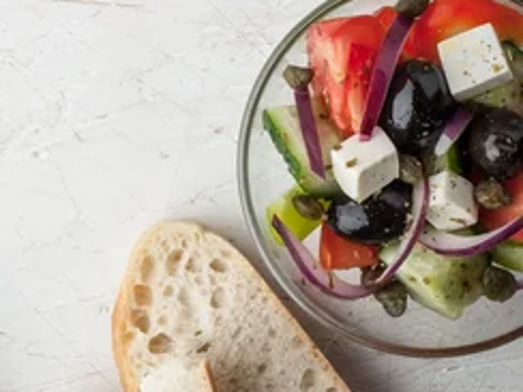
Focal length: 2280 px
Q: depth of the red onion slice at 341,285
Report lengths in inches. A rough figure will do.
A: 28 inches
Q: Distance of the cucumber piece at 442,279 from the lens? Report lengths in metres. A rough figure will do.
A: 0.69 metres
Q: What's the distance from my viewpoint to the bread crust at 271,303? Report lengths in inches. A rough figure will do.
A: 30 inches
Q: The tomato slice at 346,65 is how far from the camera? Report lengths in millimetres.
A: 690 millimetres
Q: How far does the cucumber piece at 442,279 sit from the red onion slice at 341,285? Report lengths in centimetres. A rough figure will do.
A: 4 centimetres
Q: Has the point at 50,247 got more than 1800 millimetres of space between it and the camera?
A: nope
